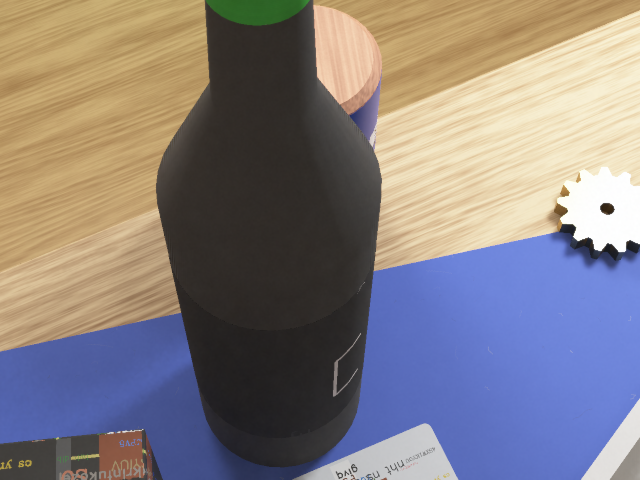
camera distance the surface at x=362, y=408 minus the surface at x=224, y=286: 168 mm
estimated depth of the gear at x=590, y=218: 579 mm
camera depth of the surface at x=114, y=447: 348 mm
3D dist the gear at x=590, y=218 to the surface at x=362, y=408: 156 mm
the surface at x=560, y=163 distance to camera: 608 mm
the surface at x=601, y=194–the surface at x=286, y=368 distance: 240 mm
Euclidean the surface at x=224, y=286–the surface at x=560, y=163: 293 mm
